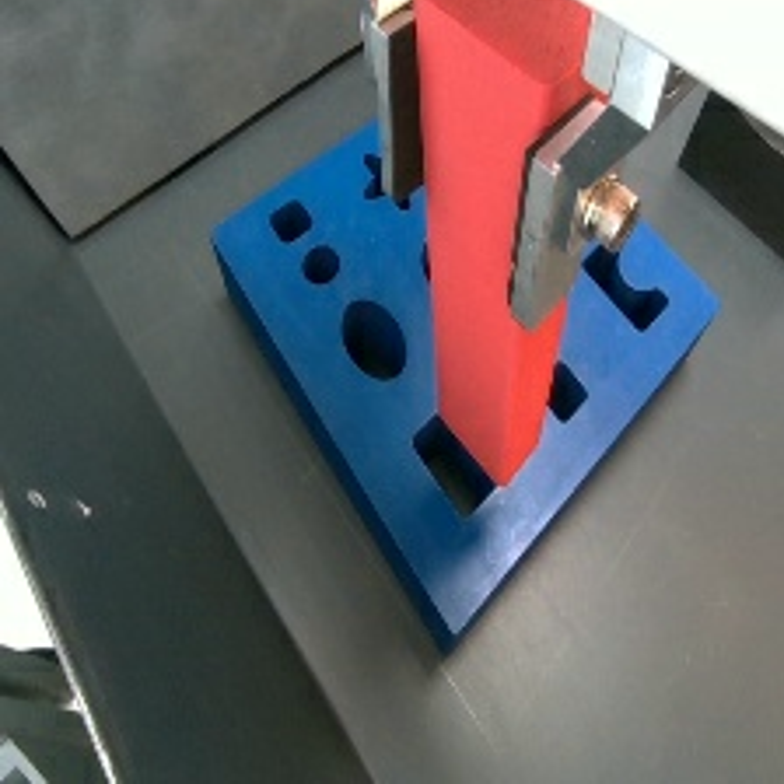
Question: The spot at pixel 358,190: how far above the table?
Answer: approx. 5.0 cm

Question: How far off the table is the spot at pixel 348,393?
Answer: approx. 4.9 cm

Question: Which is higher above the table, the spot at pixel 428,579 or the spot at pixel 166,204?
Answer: the spot at pixel 428,579

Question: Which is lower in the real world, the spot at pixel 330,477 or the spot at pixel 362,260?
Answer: the spot at pixel 330,477

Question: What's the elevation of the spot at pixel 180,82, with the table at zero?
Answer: approx. 3.5 cm

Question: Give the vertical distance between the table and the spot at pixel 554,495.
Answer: approx. 4.9 cm

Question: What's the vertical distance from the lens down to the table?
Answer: approx. 31.6 cm

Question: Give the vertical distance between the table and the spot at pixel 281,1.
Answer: approx. 4.3 cm

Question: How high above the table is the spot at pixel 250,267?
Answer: approx. 5.0 cm

